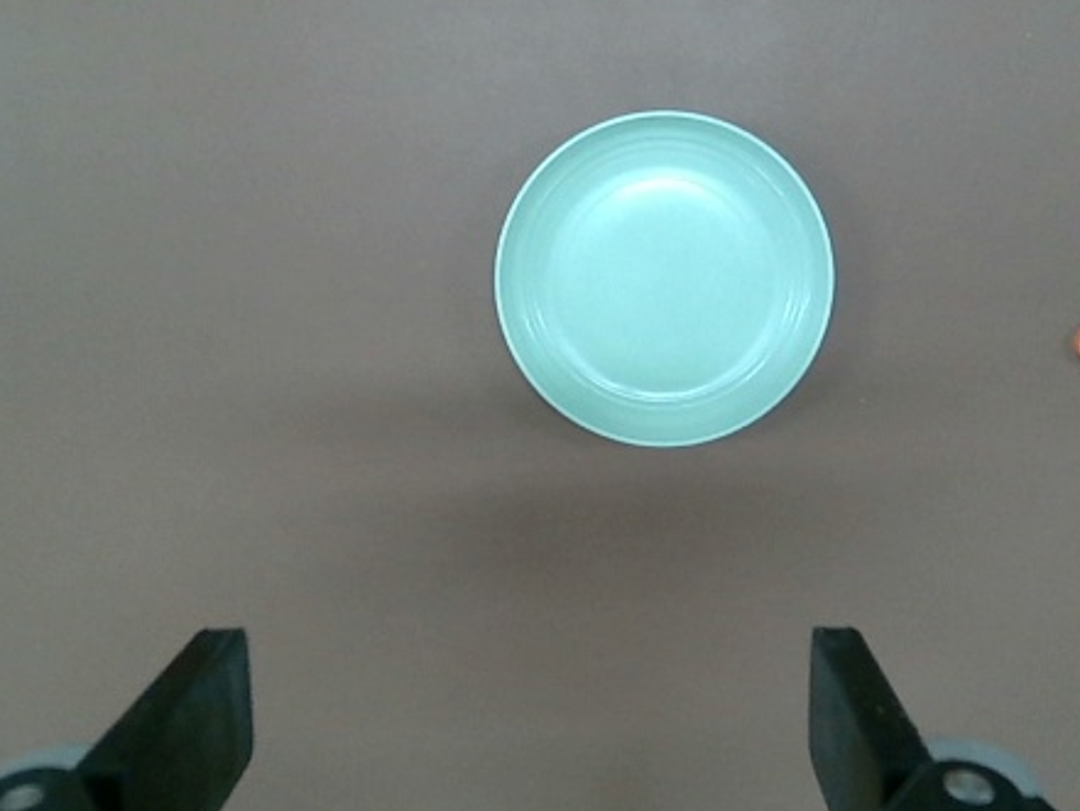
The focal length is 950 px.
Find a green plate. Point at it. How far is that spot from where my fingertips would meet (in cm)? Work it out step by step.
Where the fingertips would meet: at (533, 649), depth ≈ 16.4 cm
Green plate: at (664, 280), depth ≈ 57.0 cm
Ahead = object depth - fingertip depth = 57.0 - 16.4 = 40.6 cm
Right of the fingertips ≈ 5.3 cm
Down from the fingertips ≈ -6.8 cm
Total distance = √(ahead² + right² + down²) = √(40.6² + 5.3² + (-6.8)²) = 41.5 cm
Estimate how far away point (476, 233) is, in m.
0.577
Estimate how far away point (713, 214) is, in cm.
56.5
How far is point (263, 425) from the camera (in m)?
0.593
